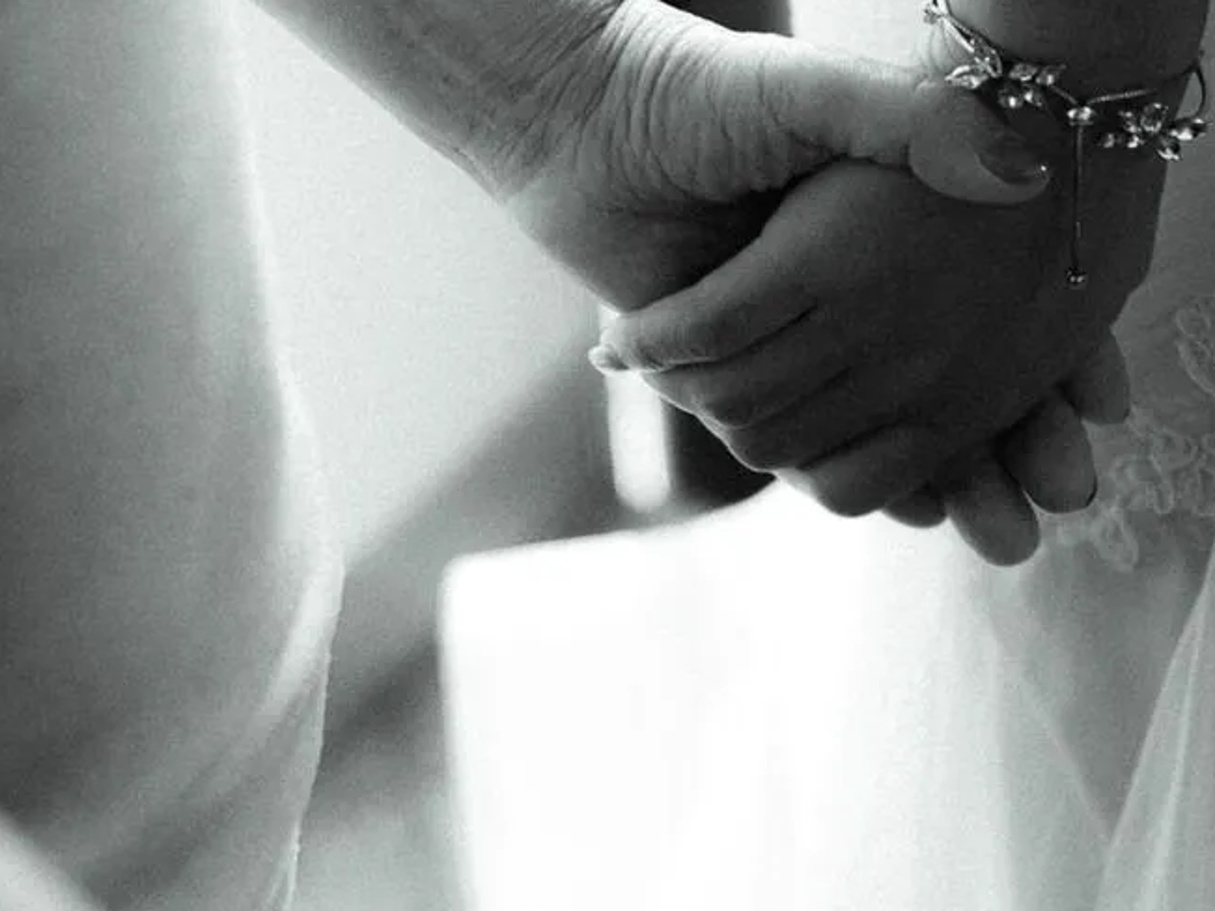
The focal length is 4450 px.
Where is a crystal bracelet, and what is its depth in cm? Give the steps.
Pixel: (1077, 111)
Opposite edges: (924, 17), (1178, 157)
Size in pixels = √((1178 − 924)² + (157 − 17)²) = 290 px
Real size ≈ 6.0 cm
Distance = focal length × real size / size in pixels = 4450 × 6.0 / 290 = 92.1 cm
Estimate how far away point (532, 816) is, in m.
1.149
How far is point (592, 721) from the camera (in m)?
1.142
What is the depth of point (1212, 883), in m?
0.977
